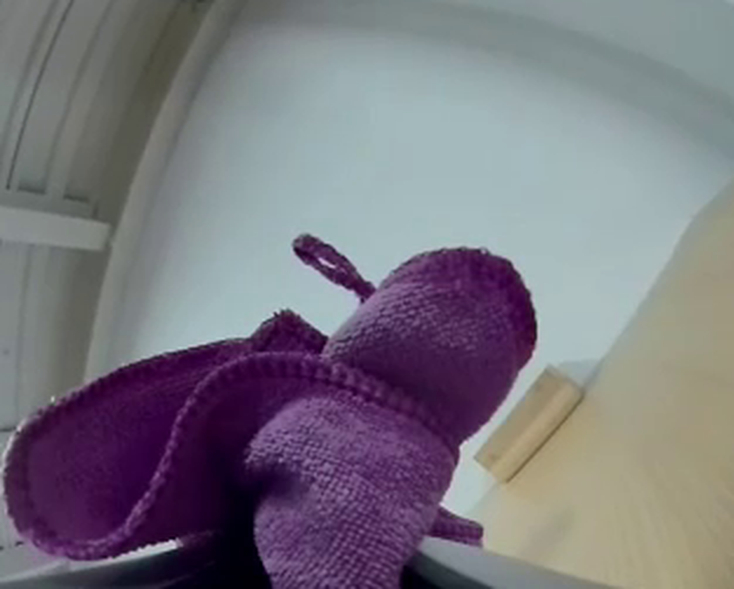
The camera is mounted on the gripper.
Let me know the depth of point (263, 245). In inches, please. 44 inches
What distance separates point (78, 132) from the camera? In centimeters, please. 135 centimeters
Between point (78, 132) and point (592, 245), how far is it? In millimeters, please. 2042 millimeters
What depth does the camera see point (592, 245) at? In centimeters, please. 68 centimeters
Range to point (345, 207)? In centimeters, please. 98 centimeters
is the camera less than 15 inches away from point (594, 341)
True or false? false
